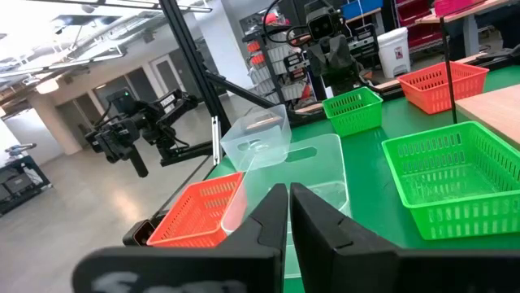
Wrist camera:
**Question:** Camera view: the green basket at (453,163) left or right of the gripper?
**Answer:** That's right.

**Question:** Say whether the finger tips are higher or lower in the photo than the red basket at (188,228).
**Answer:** In the photo, the finger tips appear higher than the red basket at (188,228).

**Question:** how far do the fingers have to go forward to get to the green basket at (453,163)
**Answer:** 22.6cm in the pointing direction.

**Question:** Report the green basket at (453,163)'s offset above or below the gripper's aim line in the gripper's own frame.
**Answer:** Move the gripper 8.6cm down.

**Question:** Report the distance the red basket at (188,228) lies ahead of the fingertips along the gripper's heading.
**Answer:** I'd say 27.1cm.

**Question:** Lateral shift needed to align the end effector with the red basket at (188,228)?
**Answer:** About 13.4cm left, I think.

